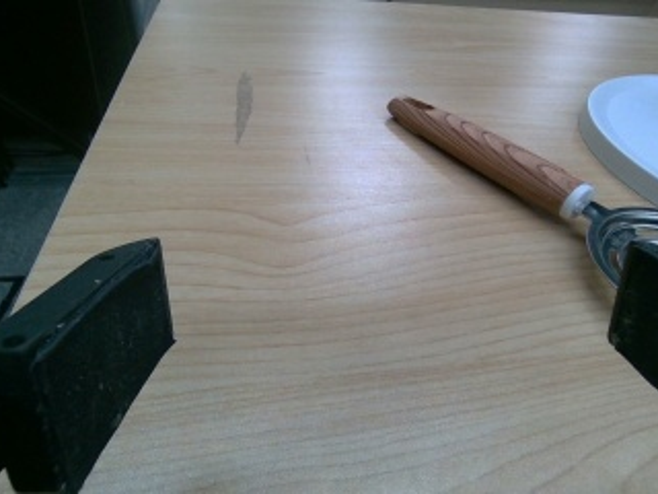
How far is the point at [81, 431] from where the picture was taken? A rough figure will do. approx. 6 cm
Distance from the point at [81, 431] to the point at [210, 36]? A rough figure will do. approx. 34 cm
Kindly provide the distance between the point at [165, 192] and the point at [603, 101]. A rough figure will do. approx. 27 cm
Depth to the point at [603, 101], please. A rough figure will do. approx. 28 cm
